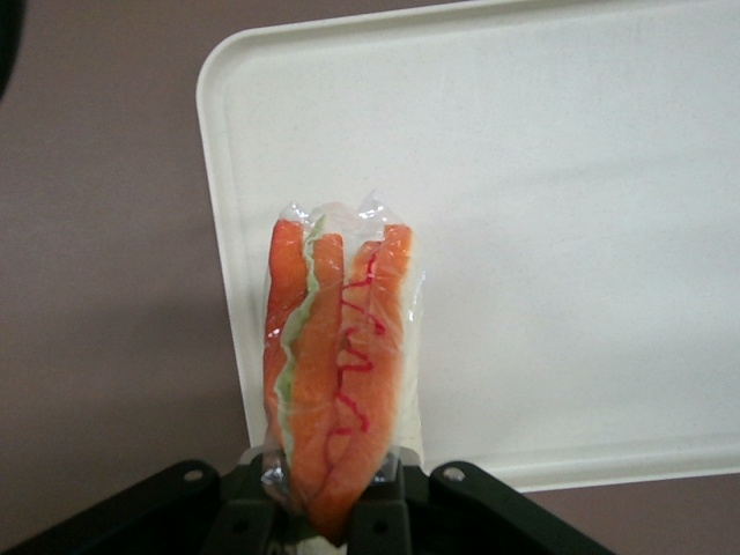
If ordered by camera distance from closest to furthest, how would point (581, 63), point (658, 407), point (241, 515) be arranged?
point (241, 515)
point (581, 63)
point (658, 407)

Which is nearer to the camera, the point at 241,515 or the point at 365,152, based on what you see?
the point at 241,515

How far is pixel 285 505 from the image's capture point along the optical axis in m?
0.102

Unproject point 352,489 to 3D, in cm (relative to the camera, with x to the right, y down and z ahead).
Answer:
(-0.5, 4.5, 9.8)

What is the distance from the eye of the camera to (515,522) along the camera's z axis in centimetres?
9.3

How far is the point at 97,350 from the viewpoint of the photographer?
0.871 feet

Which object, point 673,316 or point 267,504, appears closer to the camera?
point 267,504

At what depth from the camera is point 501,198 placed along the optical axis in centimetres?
24.6

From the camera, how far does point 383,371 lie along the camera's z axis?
0.379 ft

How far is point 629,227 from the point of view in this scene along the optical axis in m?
0.246

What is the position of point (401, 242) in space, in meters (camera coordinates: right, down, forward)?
(0.009, -0.013, 0.146)

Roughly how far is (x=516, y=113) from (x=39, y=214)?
0.273 m

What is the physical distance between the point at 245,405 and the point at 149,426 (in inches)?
2.51

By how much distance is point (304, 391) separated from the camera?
0.112 m

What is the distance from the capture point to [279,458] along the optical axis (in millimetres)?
115

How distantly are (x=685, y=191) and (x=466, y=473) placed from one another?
0.728 ft

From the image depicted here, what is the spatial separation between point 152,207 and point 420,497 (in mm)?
221

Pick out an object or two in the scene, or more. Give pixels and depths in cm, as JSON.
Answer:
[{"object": "sandwich", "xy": [335, 382], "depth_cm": 11.3}]
